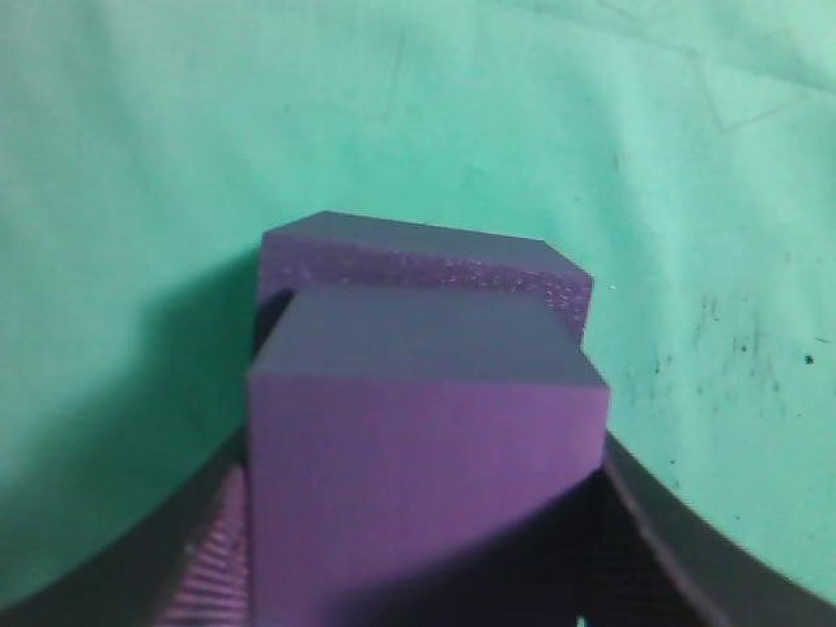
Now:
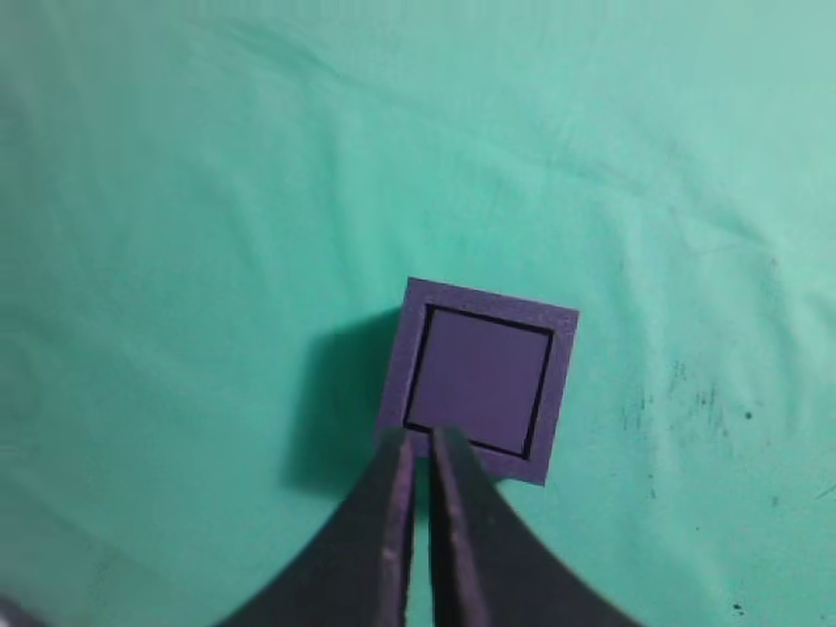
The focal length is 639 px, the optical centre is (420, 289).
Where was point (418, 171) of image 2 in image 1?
[255, 31]
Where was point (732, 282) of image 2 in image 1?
[785, 164]
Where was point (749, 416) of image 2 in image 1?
[809, 360]
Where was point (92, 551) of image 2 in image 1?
out of view
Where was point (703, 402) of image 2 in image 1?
[743, 349]
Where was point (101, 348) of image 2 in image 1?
out of view
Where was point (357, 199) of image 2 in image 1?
[156, 95]
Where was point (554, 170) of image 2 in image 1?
[491, 2]
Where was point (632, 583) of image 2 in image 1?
hidden
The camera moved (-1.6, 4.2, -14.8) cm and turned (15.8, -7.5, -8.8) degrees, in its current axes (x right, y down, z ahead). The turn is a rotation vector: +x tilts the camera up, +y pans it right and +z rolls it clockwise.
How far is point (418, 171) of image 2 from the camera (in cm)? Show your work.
Same point in image 1: (255, 31)
Lens distortion: small
Corrected for the turn = (255, 31) rotated by (-15.8, 7.5, 8.8) degrees = (375, 209)
Parallax in x = 375 - 418 = -43 px
Pixels from centre = 375 - 420 = -45 px
Depth = (focal length * move right - pixels from centre * move ahead) / parallax = (639 * (-1.6) - (-45) * (-14.8)) / (-43) = (-1022.4 - 666) / (-43) = -1688.4 / (-43) = 39.3 cm
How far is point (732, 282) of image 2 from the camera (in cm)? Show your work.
Same point in image 1: (785, 164)
Lens distortion: small
Corrected for the turn = (785, 164) rotated by (-15.8, 7.5, 8.8) degrees = (906, 407)
Parallax in x = 906 - 732 = 174 px
Pixels from centre = 906 - 420 = 486 px
Depth = (focal length * move right - pixels from centre * move ahead) / parallax = (639 * (-1.6) - 486 * (-14.8)) / 174 = (-1022.4 - (-7192.8)) / 174 = 6170.4 / 174 = 35.5 cm
